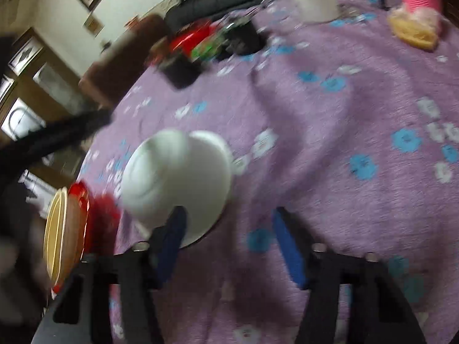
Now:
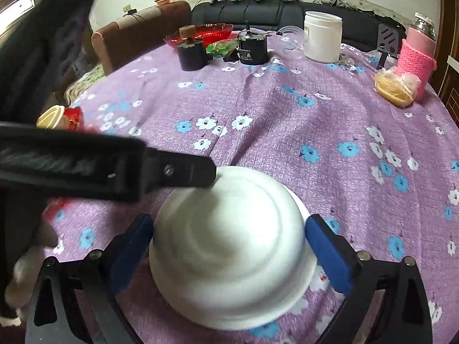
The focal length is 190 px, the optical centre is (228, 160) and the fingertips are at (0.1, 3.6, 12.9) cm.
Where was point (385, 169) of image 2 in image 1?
[449, 154]
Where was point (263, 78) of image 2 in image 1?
[269, 69]
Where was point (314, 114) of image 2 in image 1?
[350, 102]
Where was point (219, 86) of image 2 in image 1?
[221, 100]
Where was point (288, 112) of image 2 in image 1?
[318, 109]
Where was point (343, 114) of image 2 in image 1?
[382, 89]
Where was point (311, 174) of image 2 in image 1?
[371, 198]
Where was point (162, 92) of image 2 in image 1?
[160, 131]
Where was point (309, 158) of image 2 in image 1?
[364, 173]
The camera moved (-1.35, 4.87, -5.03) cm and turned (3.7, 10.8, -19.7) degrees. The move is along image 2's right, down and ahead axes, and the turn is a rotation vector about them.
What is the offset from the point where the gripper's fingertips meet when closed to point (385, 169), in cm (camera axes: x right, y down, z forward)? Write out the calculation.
In image 1: (449, 154)
Lens distortion: too large to triangulate
Depth by eye ≈ 15.0 cm
Right of the camera ≈ 16.7 cm
Down from the camera ≈ 0.9 cm
From the fingertips = (right, down, depth) − fingertips = (16.7, 0.9, 15.0) − (0.1, 3.6, 12.9) = (16.6, -2.7, 2.1) cm
Between the fingers? no
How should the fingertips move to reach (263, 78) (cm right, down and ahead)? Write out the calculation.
In image 1: (269, 69)
Lens distortion: too large to triangulate
Depth by eye ≈ 27.8 cm
Right of the camera ≈ 5.6 cm
Down from the camera ≈ -13.1 cm
From the fingertips = (right, down, depth) − fingertips = (5.6, -13.1, 27.8) − (0.1, 3.6, 12.9) = (5.5, -16.7, 14.9) cm
Between the fingers? no
